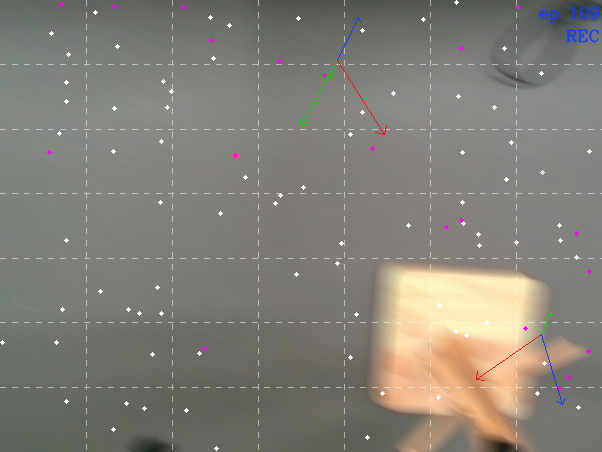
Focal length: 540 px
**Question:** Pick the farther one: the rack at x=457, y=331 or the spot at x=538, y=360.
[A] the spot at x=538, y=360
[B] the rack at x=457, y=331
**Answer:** B

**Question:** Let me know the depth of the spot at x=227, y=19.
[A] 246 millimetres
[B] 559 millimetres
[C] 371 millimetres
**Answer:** B

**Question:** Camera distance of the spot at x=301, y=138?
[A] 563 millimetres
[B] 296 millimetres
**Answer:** A

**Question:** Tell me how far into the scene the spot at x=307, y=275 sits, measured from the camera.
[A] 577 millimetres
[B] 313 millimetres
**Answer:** A

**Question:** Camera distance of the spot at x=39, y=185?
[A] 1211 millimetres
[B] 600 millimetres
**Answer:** B

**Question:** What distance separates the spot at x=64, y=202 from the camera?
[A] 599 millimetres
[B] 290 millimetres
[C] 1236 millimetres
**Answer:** A

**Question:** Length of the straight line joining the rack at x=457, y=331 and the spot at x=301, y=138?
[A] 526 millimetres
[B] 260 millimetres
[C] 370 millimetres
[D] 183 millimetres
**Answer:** B

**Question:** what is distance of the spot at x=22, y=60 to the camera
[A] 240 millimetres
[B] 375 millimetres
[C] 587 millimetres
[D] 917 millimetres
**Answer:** C

